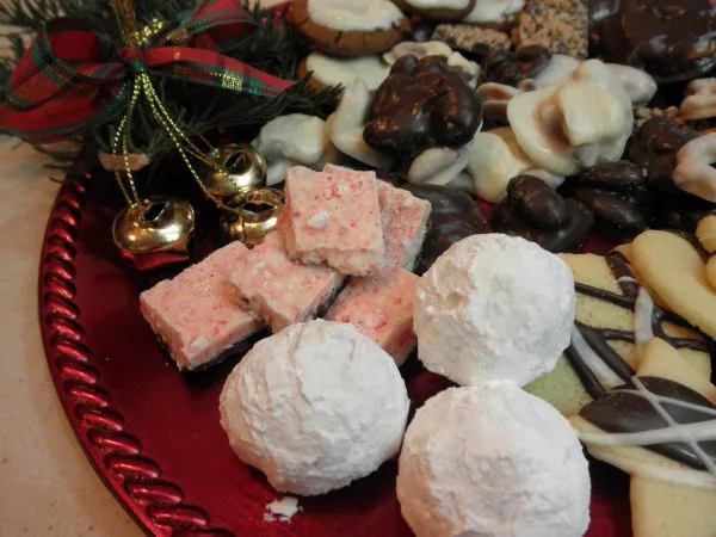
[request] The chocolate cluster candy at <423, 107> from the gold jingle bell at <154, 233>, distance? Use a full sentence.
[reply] The gold jingle bell at <154, 233> lies at a distance from the chocolate cluster candy at <423, 107> of about 7.7 cm.
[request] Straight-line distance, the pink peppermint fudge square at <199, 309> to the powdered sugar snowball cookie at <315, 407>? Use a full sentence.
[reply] From the pink peppermint fudge square at <199, 309> to the powdered sugar snowball cookie at <315, 407> it is 5.1 cm.
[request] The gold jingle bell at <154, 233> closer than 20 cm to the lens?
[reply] no
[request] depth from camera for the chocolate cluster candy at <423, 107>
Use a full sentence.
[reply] From the viewpoint of this photo, the chocolate cluster candy at <423, 107> is 27.3 cm away.
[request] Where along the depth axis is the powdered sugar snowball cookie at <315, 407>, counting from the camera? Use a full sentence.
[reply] Along the camera's viewing axis, the powdered sugar snowball cookie at <315, 407> is 21.3 cm out.
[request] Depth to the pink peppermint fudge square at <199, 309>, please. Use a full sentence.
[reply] In this image, the depth of the pink peppermint fudge square at <199, 309> is roughly 25.0 cm.
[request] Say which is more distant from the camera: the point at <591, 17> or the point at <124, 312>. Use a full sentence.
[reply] Between the point at <591, 17> and the point at <124, 312>, the greater distance from the camera belongs to the point at <591, 17>.
